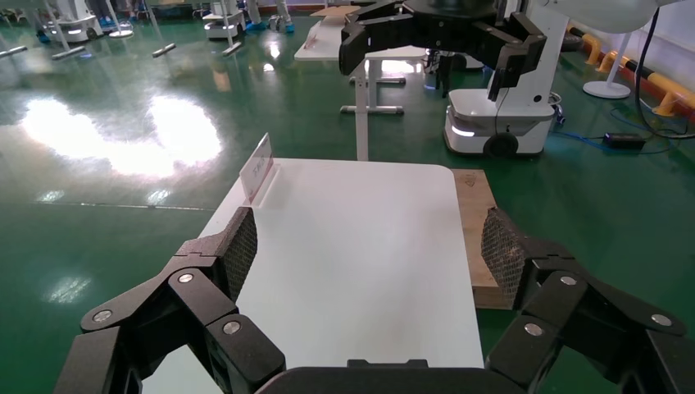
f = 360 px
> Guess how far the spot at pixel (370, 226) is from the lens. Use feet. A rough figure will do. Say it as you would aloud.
Three feet
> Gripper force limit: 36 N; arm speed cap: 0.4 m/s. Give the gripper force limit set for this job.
36 N
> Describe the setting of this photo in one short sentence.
It is an indoor robotics workspace with a shiny green floor, white tables and other robots in the background.
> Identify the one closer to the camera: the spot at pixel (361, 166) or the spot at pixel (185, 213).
The spot at pixel (361, 166)
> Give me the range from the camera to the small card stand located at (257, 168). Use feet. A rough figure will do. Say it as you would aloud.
Three feet
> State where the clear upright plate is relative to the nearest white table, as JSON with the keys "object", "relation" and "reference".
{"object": "clear upright plate", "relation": "on", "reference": "nearest white table"}
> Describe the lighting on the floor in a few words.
Bright overhead light with strong glare reflections.
